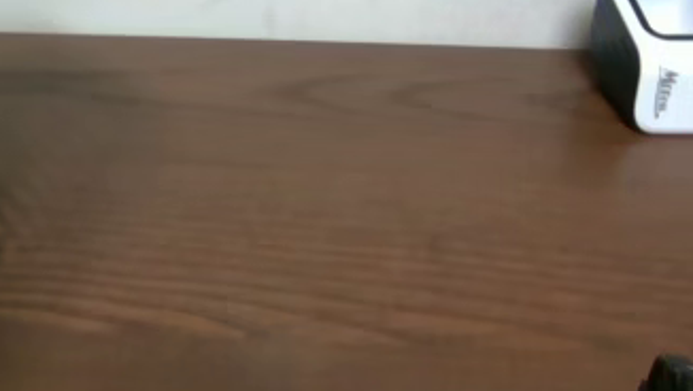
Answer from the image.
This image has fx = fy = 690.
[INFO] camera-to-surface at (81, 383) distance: 29.3 cm.
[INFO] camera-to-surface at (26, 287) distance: 33.6 cm.
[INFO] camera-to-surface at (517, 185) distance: 43.6 cm.
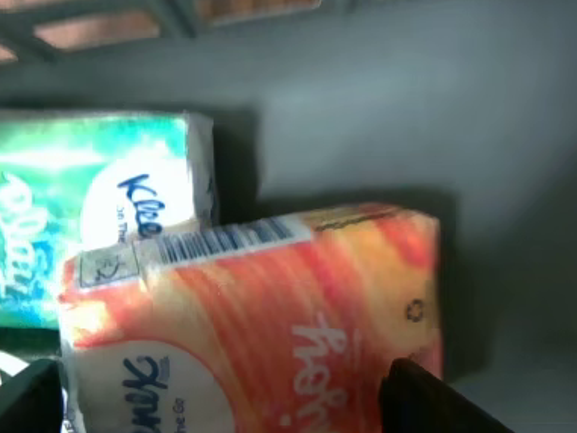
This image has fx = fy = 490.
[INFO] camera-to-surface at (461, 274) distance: 13.0 cm.
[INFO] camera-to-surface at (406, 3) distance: 11.5 cm.
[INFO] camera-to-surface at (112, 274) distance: 8.4 cm.
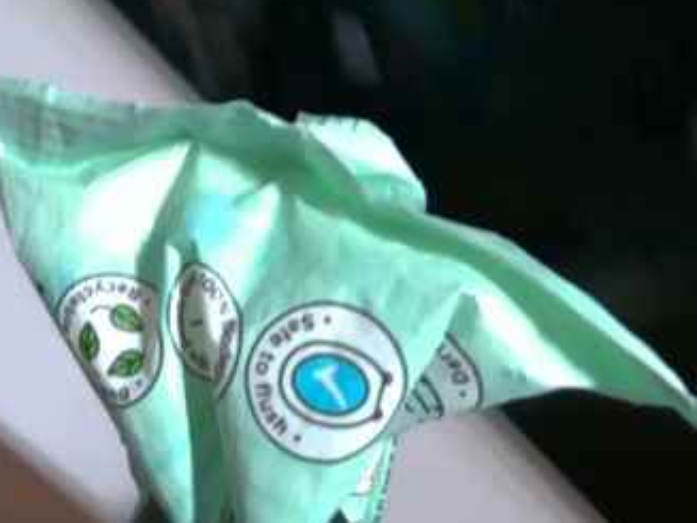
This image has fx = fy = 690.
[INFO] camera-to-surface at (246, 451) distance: 7.3 cm.
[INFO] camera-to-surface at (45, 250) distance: 7.9 cm.
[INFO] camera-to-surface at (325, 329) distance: 7.7 cm.
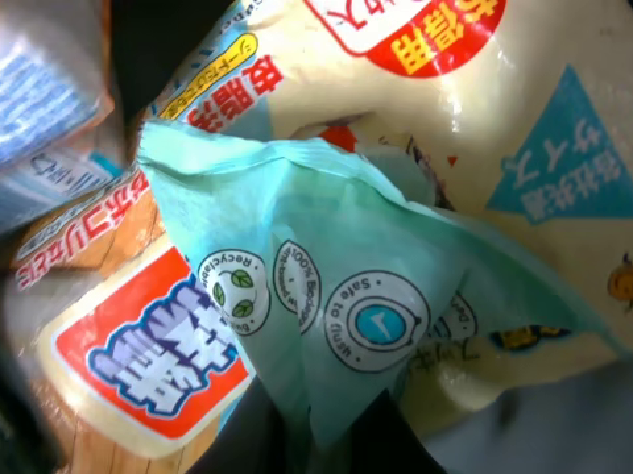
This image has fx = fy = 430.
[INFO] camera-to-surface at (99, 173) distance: 8.9 cm.
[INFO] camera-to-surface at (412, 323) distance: 6.9 cm.
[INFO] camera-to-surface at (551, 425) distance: 12.4 cm.
